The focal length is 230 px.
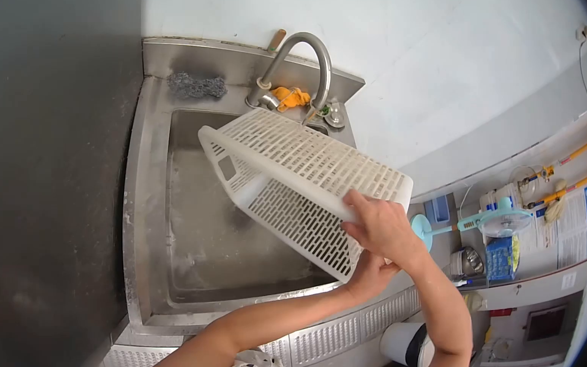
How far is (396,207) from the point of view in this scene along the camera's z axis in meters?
0.305

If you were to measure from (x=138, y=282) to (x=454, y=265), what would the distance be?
3.350 m

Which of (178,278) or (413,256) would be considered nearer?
(413,256)

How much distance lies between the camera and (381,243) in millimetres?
280

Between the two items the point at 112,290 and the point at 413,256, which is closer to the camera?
the point at 413,256

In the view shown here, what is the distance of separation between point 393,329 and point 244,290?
1.689 meters

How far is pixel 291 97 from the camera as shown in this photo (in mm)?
709

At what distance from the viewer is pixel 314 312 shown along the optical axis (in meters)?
0.297

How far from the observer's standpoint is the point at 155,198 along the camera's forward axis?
47.1 centimetres

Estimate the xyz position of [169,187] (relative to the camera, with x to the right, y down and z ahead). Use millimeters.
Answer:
(-423, 16, 722)

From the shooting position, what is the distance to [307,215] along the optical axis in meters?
0.737

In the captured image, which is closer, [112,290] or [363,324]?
[112,290]

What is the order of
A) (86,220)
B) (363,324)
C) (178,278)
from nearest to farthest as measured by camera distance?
1. (86,220)
2. (178,278)
3. (363,324)

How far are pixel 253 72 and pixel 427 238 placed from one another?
2476 millimetres

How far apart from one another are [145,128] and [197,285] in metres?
0.495

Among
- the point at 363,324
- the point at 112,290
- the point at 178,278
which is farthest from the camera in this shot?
the point at 363,324

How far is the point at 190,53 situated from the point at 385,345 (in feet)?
7.869

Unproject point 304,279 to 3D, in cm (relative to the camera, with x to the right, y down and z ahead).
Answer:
(4.8, 35.7, 82.0)

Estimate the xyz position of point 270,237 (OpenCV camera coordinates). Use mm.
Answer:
(-81, 193, 821)

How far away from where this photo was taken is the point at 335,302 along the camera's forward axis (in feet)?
1.002

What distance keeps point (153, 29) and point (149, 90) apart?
0.594ft

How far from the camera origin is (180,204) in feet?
2.343

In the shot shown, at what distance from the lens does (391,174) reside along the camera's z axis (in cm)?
43.0
